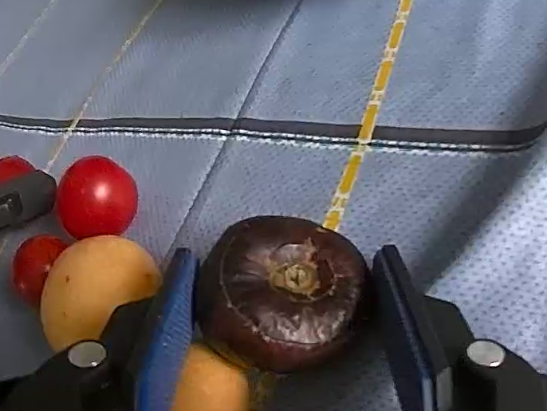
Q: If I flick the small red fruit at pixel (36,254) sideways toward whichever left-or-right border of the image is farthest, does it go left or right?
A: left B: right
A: B
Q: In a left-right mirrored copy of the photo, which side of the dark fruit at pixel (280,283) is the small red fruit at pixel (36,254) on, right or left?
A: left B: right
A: B
